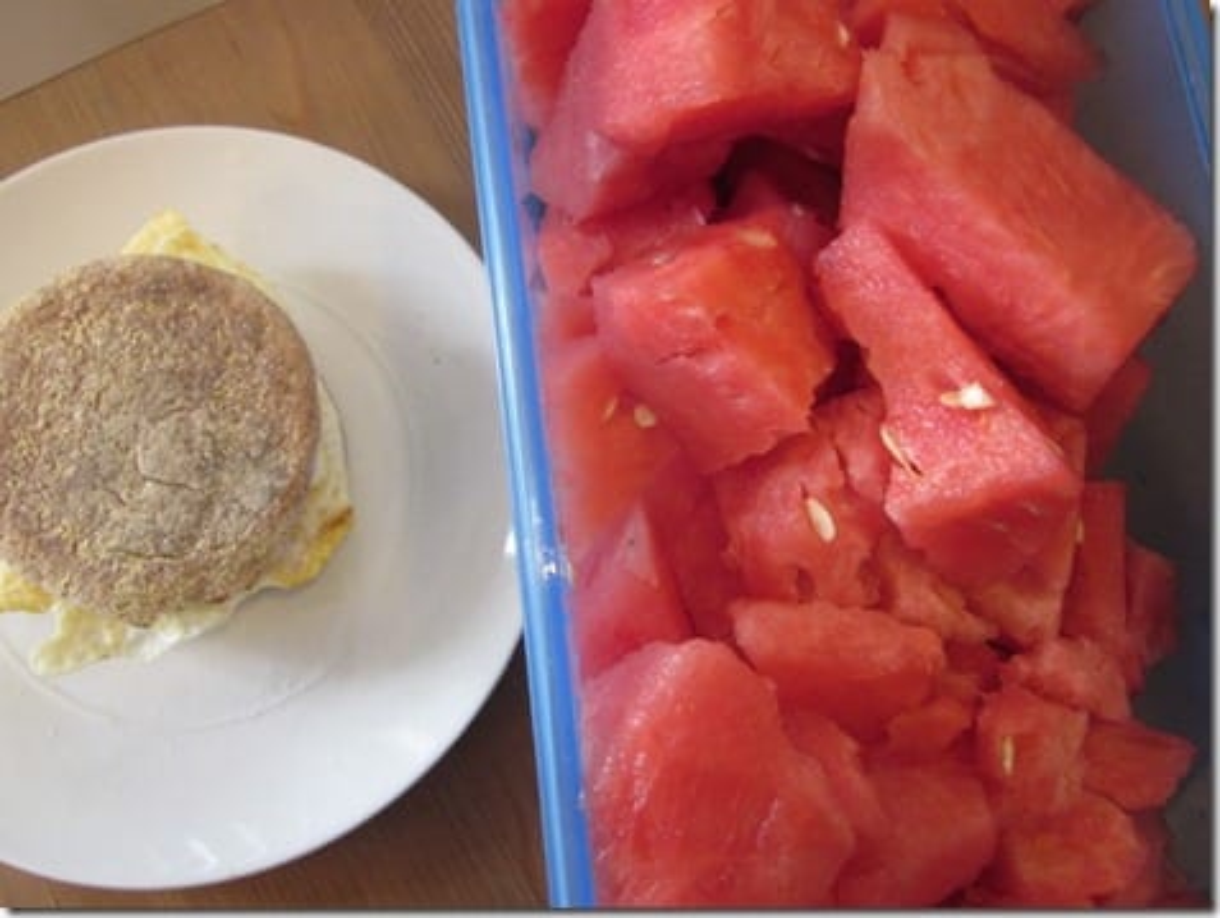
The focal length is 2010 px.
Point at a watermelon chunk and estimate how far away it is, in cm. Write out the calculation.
Pixel: (1011, 221)
Edge pixels: (863, 72), (1134, 343)
Size in pixels = √((1134 − 863)² + (343 − 72)²) = 383 px
Physical size ≈ 8.5 cm
Depth = focal length × physical size / size in pixels = 2010 × 8.5 / 383 = 44.6 cm
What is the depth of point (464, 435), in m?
0.546
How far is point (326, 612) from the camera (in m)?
0.538
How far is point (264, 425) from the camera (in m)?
0.513
